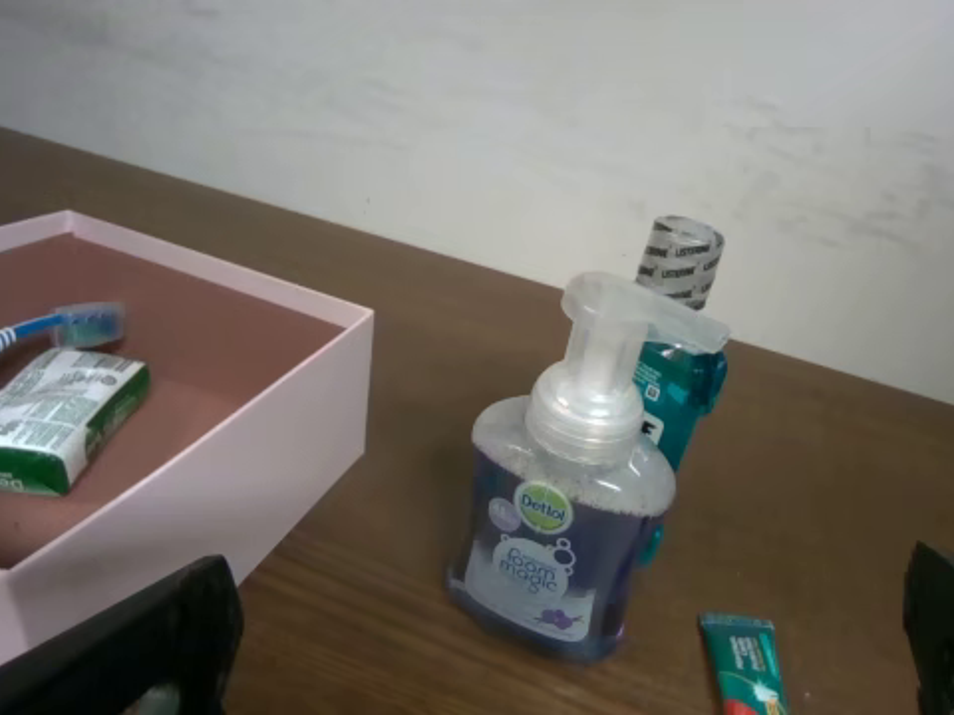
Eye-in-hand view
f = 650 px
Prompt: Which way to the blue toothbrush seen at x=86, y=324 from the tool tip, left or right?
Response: Left.

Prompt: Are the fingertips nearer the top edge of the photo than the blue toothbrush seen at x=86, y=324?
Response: No.

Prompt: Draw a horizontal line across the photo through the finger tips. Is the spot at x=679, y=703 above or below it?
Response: Below.

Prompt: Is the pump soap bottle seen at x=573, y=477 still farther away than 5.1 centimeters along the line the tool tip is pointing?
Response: Yes.

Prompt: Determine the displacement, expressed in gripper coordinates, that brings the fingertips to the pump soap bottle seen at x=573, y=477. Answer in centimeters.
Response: Right: 0.9 centimeters, down: 6.8 centimeters and forward: 12.5 centimeters.

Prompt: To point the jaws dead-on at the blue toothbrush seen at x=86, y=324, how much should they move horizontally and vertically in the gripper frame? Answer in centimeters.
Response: Left: 25.7 centimeters and down: 6.0 centimeters.

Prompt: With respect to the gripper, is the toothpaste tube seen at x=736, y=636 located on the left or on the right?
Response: Right.

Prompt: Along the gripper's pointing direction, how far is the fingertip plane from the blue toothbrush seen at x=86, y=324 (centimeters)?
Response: 25.5 centimeters.

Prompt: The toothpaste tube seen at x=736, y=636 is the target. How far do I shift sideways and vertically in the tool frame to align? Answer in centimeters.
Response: Right: 8.7 centimeters and down: 17.2 centimeters.

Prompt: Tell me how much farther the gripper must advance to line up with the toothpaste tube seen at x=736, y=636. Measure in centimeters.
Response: 14.6 centimeters.

